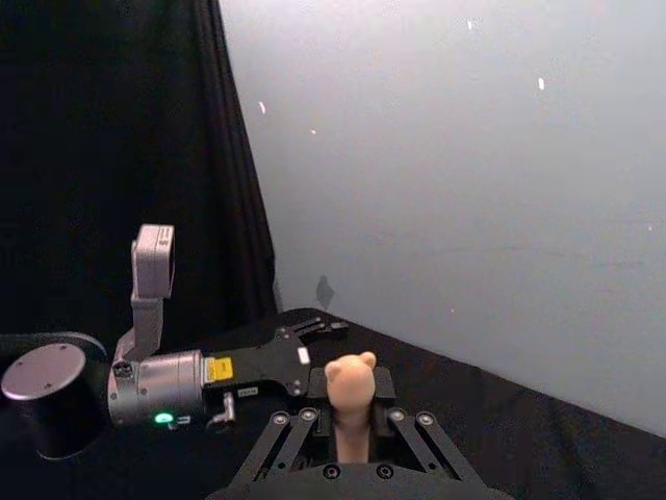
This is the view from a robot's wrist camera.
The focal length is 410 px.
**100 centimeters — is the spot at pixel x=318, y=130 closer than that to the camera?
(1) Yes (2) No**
1

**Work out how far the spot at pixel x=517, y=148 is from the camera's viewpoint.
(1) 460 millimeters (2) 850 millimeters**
1

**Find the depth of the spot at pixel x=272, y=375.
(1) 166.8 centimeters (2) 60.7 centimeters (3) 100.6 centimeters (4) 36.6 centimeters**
4

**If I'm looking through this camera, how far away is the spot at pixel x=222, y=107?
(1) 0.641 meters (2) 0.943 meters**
2

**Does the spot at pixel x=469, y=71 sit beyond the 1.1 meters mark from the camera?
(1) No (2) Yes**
1

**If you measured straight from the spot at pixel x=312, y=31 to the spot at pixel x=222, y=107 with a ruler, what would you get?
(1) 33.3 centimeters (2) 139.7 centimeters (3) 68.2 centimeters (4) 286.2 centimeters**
1

